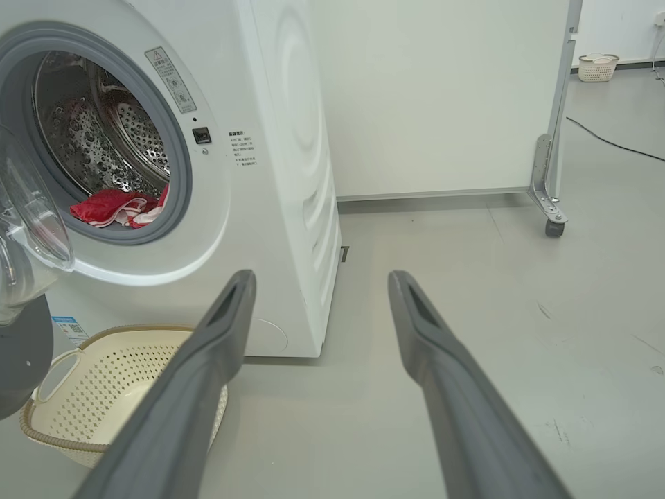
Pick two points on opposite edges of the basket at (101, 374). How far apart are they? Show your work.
True size ~ 22.5 cm
Opposite edges: (50, 445), (137, 325)
Apparent size = sqrt((137 - 50)**2 + (445 - 325)**2) = 148 px
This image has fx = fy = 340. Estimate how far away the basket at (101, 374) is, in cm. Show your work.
Distance from the camera = focal length * true size / apparent size = 340 * 22.5 / 148 = 51.7 cm
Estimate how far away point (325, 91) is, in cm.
90.7
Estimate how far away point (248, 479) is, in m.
0.50
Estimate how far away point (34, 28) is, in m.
0.39
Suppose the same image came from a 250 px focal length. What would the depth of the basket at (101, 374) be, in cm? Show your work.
Distance from the camera = focal length * true size / apparent size = 250 * 22.5 / 148 = 38.0 cm
